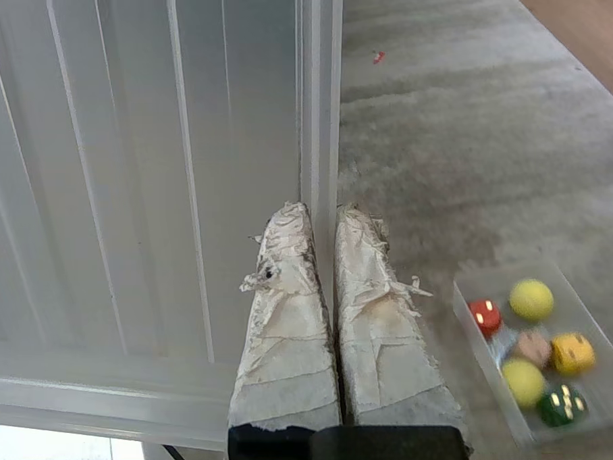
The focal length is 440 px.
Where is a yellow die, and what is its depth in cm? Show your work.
Position in the image: (574, 360)
Edge pixels: (568, 333), (577, 374)
Apparent size = √((577 − 568)² + (374 − 333)²) = 42 px
True size ≈ 6.1 cm
Depth = focal length × true size ÷ apparent size = 440 × 6.1 ÷ 42 = 63.9 cm
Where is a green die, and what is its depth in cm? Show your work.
Position in the image: (562, 406)
Edge pixels: (541, 415), (581, 396)
Apparent size = √((581 − 541)² + (415 − 396)²) = 44 px
True size ≈ 6.2 cm
Depth = focal length × true size ÷ apparent size = 440 × 6.2 ÷ 44 = 62.0 cm
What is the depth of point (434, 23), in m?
1.37
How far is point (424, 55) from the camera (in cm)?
127.0
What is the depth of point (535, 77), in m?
1.15
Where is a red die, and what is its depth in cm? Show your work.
Position in the image: (485, 309)
Edge pixels: (479, 300), (494, 331)
Apparent size = √((494 − 479)² + (331 − 300)²) = 34 px
True size ≈ 5.4 cm
Depth = focal length × true size ÷ apparent size = 440 × 5.4 ÷ 34 = 69.9 cm
